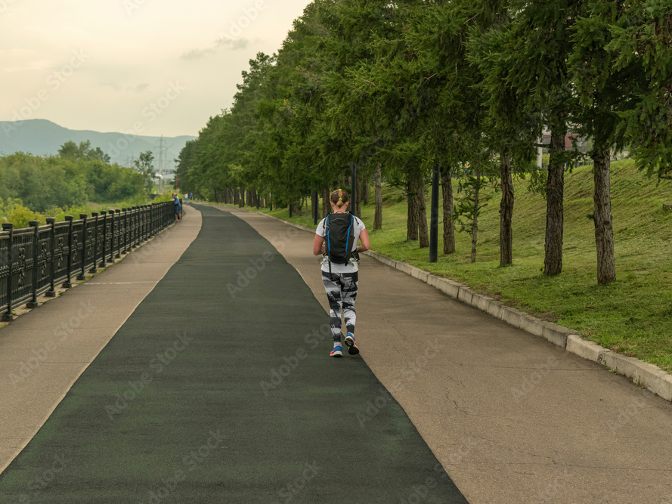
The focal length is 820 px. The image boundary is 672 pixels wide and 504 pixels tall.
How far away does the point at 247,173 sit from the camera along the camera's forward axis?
213 feet

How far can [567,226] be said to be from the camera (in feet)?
88.8

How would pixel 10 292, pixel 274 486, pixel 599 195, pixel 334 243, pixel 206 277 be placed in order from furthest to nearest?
pixel 206 277 > pixel 599 195 > pixel 10 292 > pixel 334 243 > pixel 274 486

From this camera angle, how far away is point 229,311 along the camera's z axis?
1306 cm

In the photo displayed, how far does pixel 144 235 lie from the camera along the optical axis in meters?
34.3

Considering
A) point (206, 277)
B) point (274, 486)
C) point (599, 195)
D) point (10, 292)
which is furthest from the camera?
point (206, 277)

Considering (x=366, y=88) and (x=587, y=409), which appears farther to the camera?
(x=366, y=88)

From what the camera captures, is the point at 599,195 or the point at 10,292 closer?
the point at 10,292

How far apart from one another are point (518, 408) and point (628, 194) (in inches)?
854

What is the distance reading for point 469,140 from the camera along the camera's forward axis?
17.8 meters

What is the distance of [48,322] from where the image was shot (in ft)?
39.3

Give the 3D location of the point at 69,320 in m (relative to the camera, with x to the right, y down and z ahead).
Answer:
(-3.92, 1.01, 12.11)

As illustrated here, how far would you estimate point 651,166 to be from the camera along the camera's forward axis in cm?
937

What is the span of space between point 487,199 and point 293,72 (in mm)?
11315

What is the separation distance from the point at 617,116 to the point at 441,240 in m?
20.7

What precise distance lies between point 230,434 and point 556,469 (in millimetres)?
2347

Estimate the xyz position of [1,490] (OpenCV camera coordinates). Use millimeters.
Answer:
(-1978, 1410, 4873)

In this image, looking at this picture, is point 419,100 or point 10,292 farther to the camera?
point 419,100

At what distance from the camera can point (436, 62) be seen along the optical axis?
15334 mm

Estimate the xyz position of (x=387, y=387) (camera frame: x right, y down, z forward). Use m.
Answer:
(0.49, 1.30, 7.88)

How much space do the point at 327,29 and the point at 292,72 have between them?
5.80 metres

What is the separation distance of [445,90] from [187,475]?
11400 millimetres

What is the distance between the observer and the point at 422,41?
592 inches
